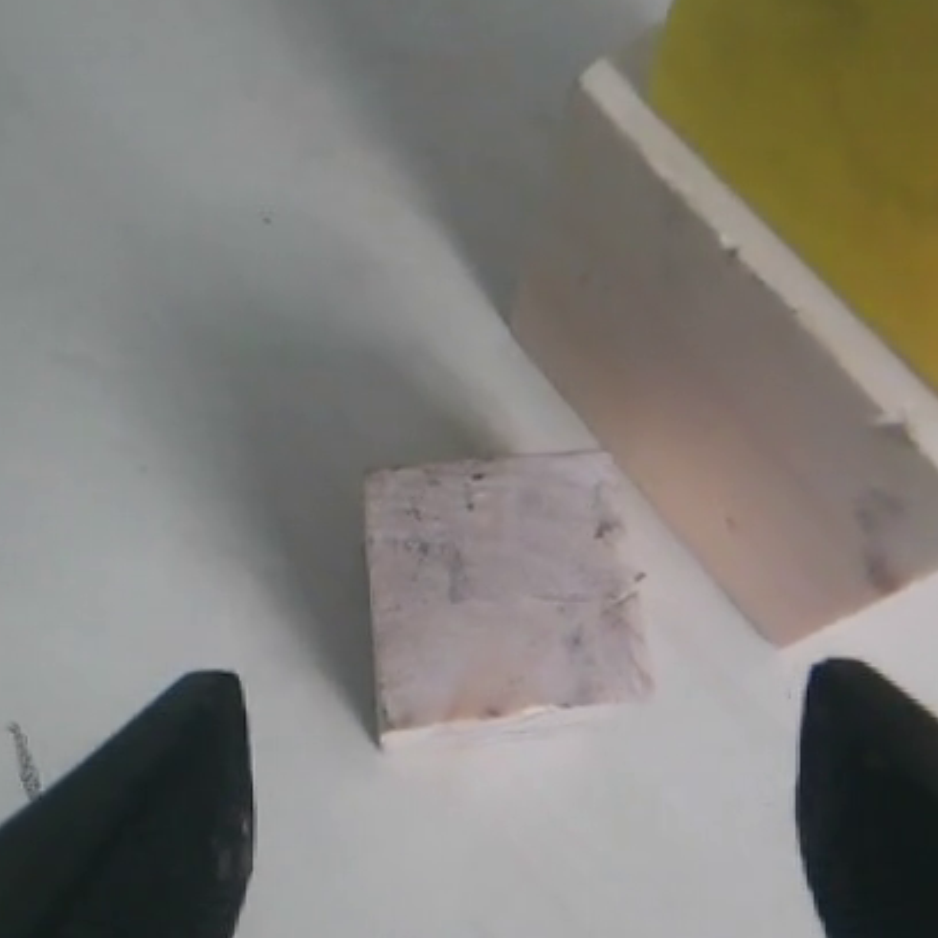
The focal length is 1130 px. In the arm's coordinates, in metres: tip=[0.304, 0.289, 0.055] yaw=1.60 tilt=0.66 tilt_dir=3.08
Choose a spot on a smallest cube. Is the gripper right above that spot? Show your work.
Smallest cube: at (506, 617)
Where the gripper would land: (476, 763)
Offset right in the picture ~ 0.002 m
Offset up in the picture ~ 0.020 m
Picture right, in the arm's axes = (cos(yaw), sin(yaw)) = (cos(1.60), sin(1.60)) = (-0.029, 1.000)
Picture up, in the arm's axes = (-sin(yaw), cos(yaw)) = (-1.000, -0.029)
Move = offset right * picture right + offset up * picture up = 0.002 * (-0.029, 1.000) + 0.020 * (-1.000, -0.029) = (-0.020, 0.001) m
Goal = tip + move = (0.304, 0.289) + (-0.020, 0.001) = (0.284, 0.290) m
Distance to move = sqrt((-0.020)**2 + 0.001**2) = 0.02002 m
Lined up (within 0.02 m)? 0.02002 >= 0.02, so no
